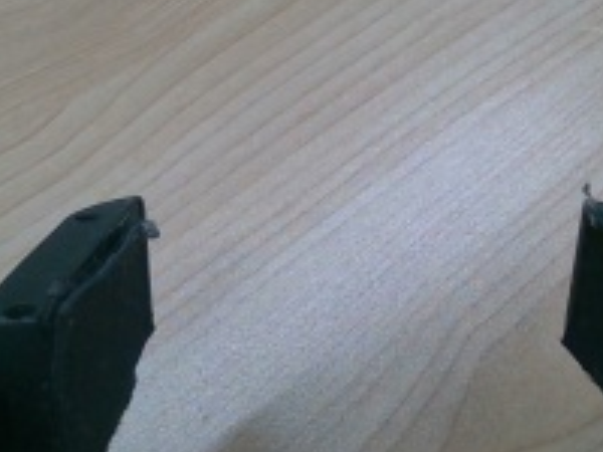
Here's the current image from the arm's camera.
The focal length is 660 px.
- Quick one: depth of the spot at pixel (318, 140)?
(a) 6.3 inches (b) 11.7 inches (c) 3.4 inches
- a
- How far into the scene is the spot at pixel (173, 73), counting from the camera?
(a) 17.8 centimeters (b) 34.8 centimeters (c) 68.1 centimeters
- a
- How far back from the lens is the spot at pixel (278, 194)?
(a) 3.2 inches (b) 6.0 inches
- b
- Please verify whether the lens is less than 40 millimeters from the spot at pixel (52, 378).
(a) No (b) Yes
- a
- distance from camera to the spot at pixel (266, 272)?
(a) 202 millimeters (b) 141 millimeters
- b
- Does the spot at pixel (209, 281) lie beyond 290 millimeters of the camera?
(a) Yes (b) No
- b
